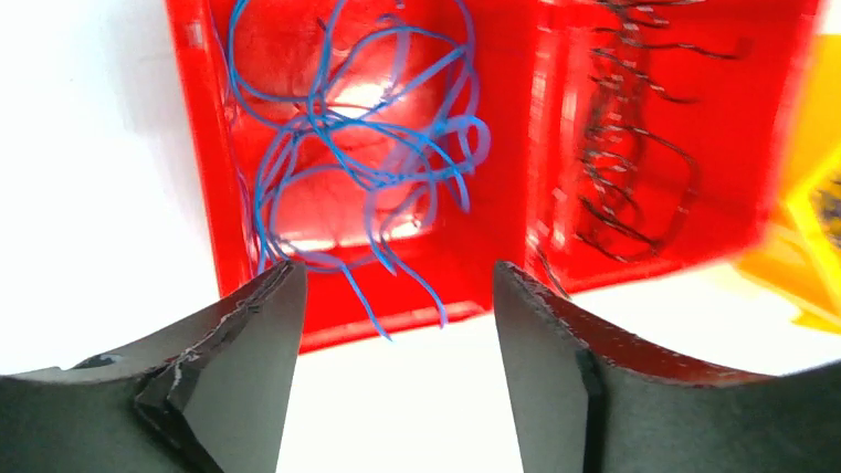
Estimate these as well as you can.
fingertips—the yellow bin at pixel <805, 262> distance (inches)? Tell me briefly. 9.2 in in a straight line.
